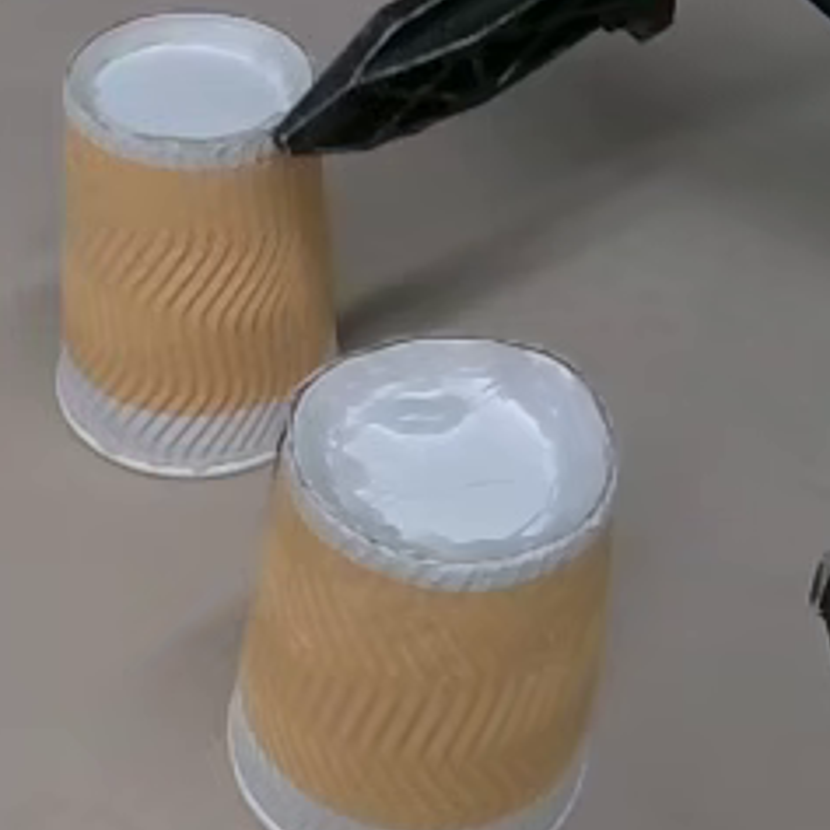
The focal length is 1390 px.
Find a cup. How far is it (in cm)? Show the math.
Position in the image: (201, 288)
Opposite edges: (196, 15), (196, 474)
Apparent size = 474 − 15 = 459 px
True size ≈ 10.0 cm
Distance from the camera = focal length × true size ÷ apparent size = 1390 × 10.0 ÷ 459 = 30.3 cm
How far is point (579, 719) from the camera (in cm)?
23.8
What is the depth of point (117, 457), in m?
0.323
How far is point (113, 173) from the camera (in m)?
0.278
